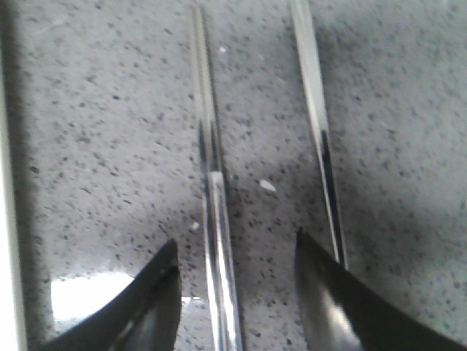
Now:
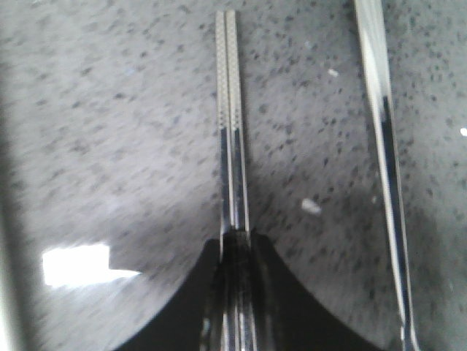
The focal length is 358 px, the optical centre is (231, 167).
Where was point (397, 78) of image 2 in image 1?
[329, 83]
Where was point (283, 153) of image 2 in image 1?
[245, 142]
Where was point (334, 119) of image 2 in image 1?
[283, 115]
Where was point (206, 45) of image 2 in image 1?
[184, 59]
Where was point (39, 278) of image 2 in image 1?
[48, 243]
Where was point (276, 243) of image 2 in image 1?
[241, 215]
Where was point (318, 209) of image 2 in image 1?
[273, 187]
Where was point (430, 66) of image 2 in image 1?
[354, 73]
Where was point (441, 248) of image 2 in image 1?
[370, 216]
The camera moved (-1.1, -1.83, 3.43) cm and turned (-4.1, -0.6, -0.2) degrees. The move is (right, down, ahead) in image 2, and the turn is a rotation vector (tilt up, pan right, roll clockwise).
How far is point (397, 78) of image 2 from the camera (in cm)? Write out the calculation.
In image 1: (329, 83)
Lens distortion: small
Corrected for the turn = (329, 83) rotated by (4.1, 0.6, 0.2) degrees = (335, 56)
Disparity in x = 335 − 397 = -62 px
Pixels from centre = 335 − 231 = 104 px
Depth = (focal length × move right − pixels from centre × move ahead) ÷ disparity = (358 × (-1.1) − 104 × 3.43) ÷ (-62) = (-393.8 − 356.72) ÷ (-62) = -750.52 ÷ (-62) = 12.1 cm
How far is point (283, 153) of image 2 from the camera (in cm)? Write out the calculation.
In image 1: (245, 142)
Lens distortion: small
Corrected for the turn = (245, 142) rotated by (4.1, 0.6, 0.2) degrees = (249, 116)
Disparity in y = 116 − 153 = -37 px
Pixels from centre = 116 − 167 = -51 px
Depth = (focal length × move down − pixels from centre × move ahead) ÷ disparity = (358 × (-1.83) − (-51) × 3.43) ÷ (-37) = (-655.14 − (-174.93)) ÷ (-37) = -480.21 ÷ (-37) = 13.0 cm
